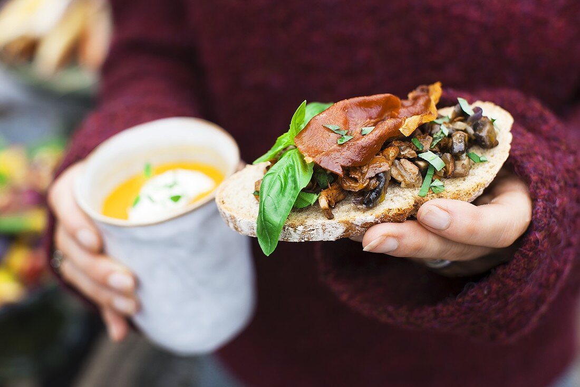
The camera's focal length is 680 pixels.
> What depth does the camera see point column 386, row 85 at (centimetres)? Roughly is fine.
49 cm
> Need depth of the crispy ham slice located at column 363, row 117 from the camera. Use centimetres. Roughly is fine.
36 cm
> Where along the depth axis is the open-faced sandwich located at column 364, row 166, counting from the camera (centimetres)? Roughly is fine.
35 cm
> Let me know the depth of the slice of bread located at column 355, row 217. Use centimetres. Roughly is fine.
34 cm
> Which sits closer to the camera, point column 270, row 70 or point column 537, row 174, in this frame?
point column 537, row 174
